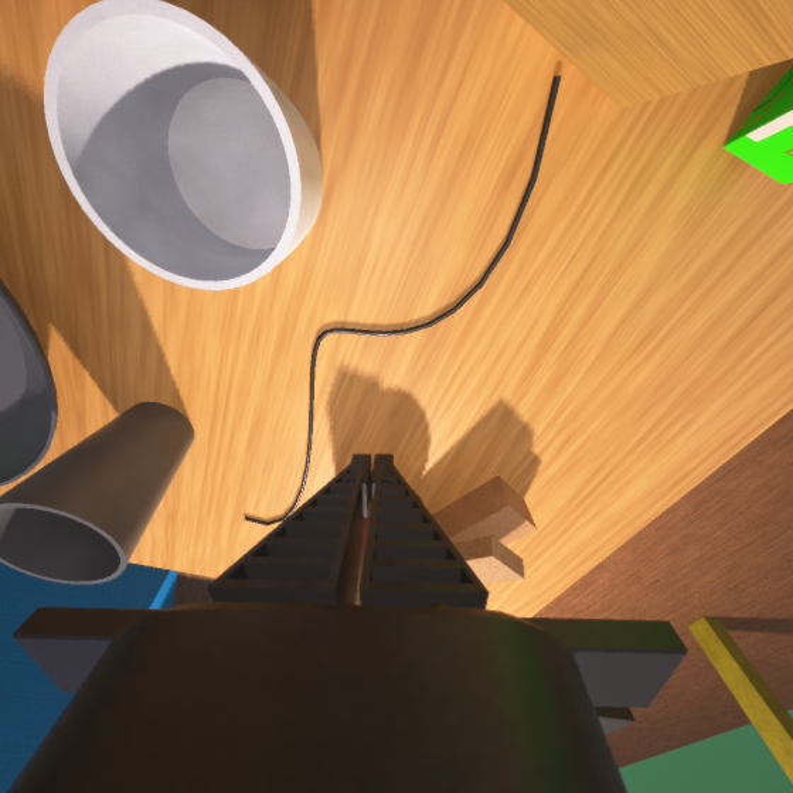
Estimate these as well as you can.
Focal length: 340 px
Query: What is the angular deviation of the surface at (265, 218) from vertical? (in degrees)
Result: 90°
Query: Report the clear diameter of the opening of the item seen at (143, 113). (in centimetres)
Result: 7.9 cm
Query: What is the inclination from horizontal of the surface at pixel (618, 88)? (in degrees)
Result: 90°
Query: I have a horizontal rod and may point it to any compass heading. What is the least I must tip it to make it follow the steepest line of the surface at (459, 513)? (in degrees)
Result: 90°
